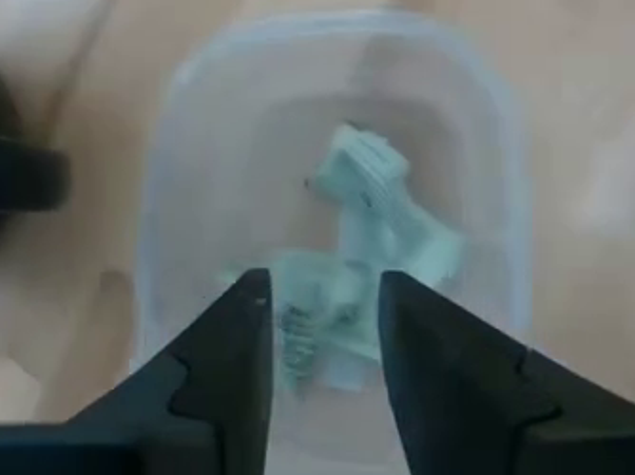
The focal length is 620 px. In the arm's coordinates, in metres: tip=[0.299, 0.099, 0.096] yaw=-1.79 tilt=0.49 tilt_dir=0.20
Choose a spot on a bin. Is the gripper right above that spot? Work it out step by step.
Bin: pixel (211, 149)
Going straight down, the gripper lands at: (364, 276)
Error right in the image ≈ -0.051 m
Error up in the image ≈ 0.043 m
Image right, in the arm's axes = (cos(yaw), sin(yaw)) = (cos(-1.79), sin(-1.79)) = (-0.217, -0.976)
Image up, in the arm's axes = (-sin(yaw), cos(yaw)) = (0.976, -0.217)
Move = error right × image right + error up × image up = -0.051 × (-0.217, -0.976) + 0.043 × (0.976, -0.217) = (0.053, 0.040) m
Target = tip + move = (0.299, 0.099) + (0.053, 0.040) = (0.352, 0.139) m
Distance to move = √(0.053² + 0.040²) = 0.066 m
Lined up (within 0.02 m)? 0.066 ≥ 0.02, so no
